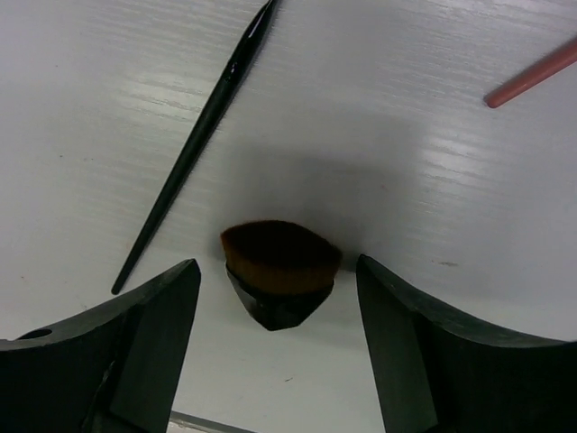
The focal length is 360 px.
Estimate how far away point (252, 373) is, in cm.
20.5
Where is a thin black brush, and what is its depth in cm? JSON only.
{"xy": [195, 144], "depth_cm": 13.1}
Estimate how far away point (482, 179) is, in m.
0.126
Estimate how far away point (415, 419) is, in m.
0.082
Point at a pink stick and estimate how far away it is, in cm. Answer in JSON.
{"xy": [531, 77], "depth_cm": 10.5}
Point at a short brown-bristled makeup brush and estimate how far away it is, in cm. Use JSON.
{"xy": [280, 271], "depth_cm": 13.7}
